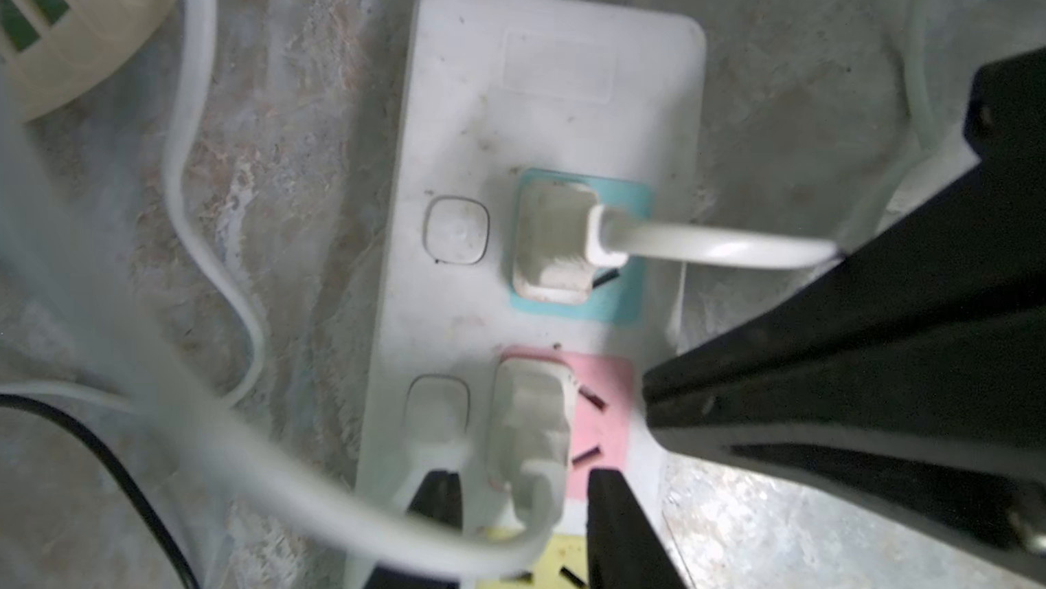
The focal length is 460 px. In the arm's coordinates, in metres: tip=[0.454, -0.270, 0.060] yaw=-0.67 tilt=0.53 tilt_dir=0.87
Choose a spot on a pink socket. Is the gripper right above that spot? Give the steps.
Pink socket: at (606, 425)
Spot straight below the gripper: (525, 489)
Error right in the image ≈ 0.021 m
Error up in the image ≈ 0.005 m
Image right, in the arm's axes = (cos(yaw), sin(yaw)) = (cos(-0.67), sin(-0.67)) = (0.784, -0.621)
Image up, in the arm's axes = (-sin(yaw), cos(yaw)) = (0.621, 0.784)
Move = error right * image right + error up * image up = 0.021 * (0.784, -0.621) + 0.005 * (0.621, 0.784) = (0.020, -0.009) m
New position = tip + move = (0.454, -0.270) + (0.020, -0.009) = (0.474, -0.279) m
Distance to move = sqrt(0.020^2 + (-0.009)^2) = 0.022 m
Lined up (within 0.02 m)? 0.022 >= 0.02, so no
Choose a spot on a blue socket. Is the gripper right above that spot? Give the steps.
Blue socket: at (631, 293)
Spot straight below the gripper: (525, 489)
Error right in the image ≈ 0.028 m
Error up in the image ≈ 0.036 m
Image right, in the arm's axes = (cos(yaw), sin(yaw)) = (cos(-0.67), sin(-0.67)) = (0.784, -0.621)
Image up, in the arm's axes = (-sin(yaw), cos(yaw)) = (0.621, 0.784)
Move = error right * image right + error up * image up = 0.028 * (0.784, -0.621) + 0.036 * (0.621, 0.784) = (0.044, 0.011) m
New position = tip + move = (0.454, -0.270) + (0.044, 0.011) = (0.498, -0.259) m
Distance to move = sqrt(0.044^2 + 0.011^2) = 0.045 m
Lined up (within 0.02 m)? 0.045 >= 0.02, so no
